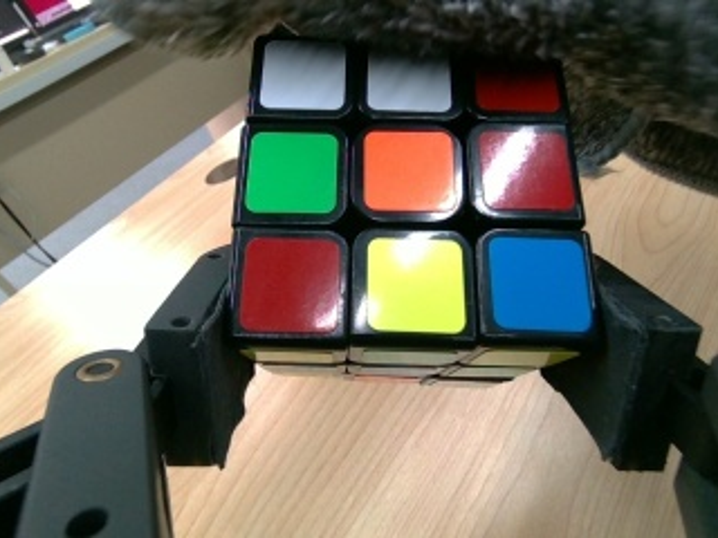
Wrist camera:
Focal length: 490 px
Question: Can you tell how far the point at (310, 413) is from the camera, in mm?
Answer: 234 mm.

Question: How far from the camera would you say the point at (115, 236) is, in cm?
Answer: 46.4 cm.

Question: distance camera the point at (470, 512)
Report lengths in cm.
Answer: 17.8 cm.

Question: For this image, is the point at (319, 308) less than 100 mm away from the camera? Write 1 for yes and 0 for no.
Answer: 1

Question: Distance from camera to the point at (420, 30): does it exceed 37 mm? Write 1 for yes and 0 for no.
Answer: 1

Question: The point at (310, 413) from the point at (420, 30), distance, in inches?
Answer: 7.3 in.

